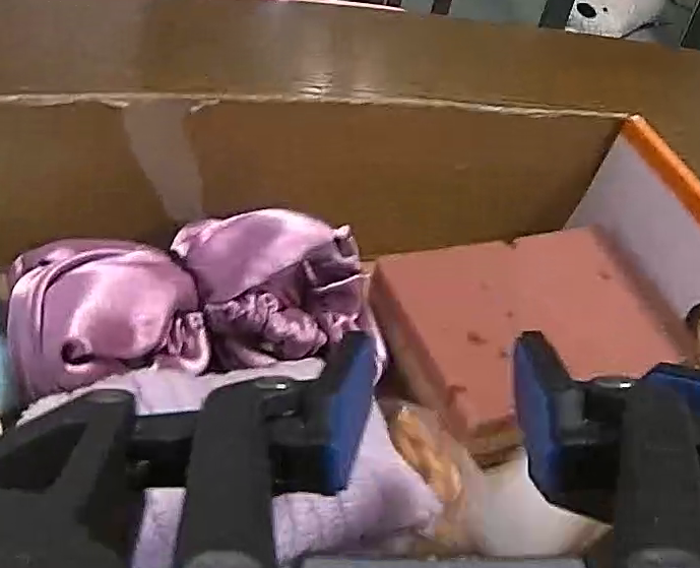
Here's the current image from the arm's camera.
Q1. Identify whichever of the surface at (211, 23) and the surface at (352, 108) lies farther from the camera.
A1. The surface at (211, 23)

Q2. distance camera the surface at (197, 467)
(Unit: centimeters)
A2. 8 cm

Q3. What is the depth value of the surface at (235, 454), in centimeters?
A3. 9 cm

Q4. What distance separates the surface at (156, 368) from the camera, in centimeters?
A4. 19 cm

Q5. Say whether the surface at (635, 76) sits closer to the lens than the surface at (572, 401) does. (yes/no)
A5. No

Q6. how far is the surface at (352, 108) from the surface at (211, 23) in real life
(Unit: centimeters)
A6. 20 cm

